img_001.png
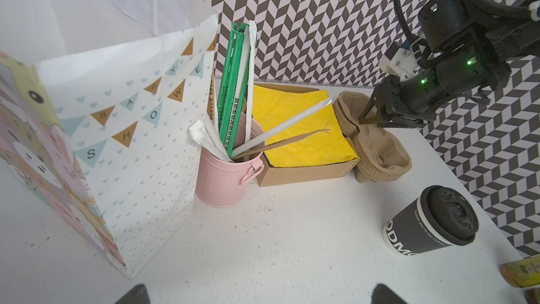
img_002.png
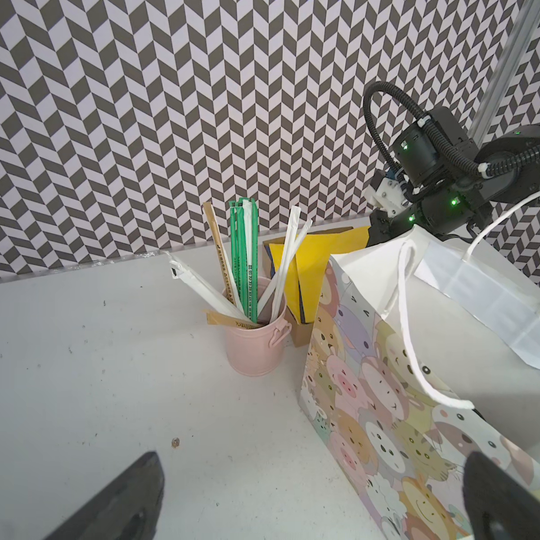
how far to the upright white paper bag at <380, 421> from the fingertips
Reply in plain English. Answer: 206 mm away.
